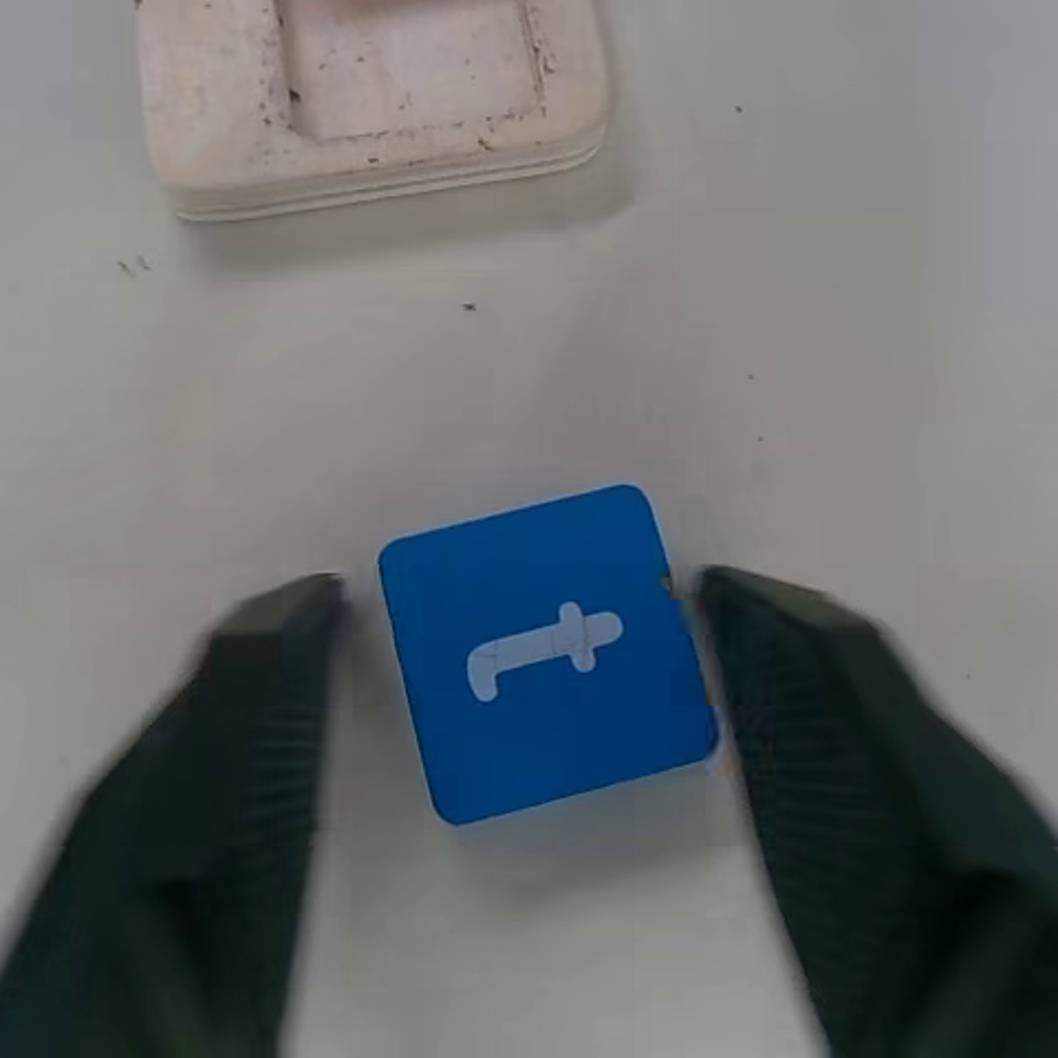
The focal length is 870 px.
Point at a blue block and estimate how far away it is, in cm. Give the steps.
Pixel: (549, 666)
Opposite edges: (511, 512), (581, 792)
Span in pixels = √((581 − 511)² + (792 − 512)²) = 289 px
Actual span ≈ 3.3 cm
Distance from the camera = focal length × actual span ÷ span in pixels = 870 × 3.3 ÷ 289 = 9.9 cm
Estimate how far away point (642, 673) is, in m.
0.101
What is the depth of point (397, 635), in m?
0.102
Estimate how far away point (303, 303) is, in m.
0.128
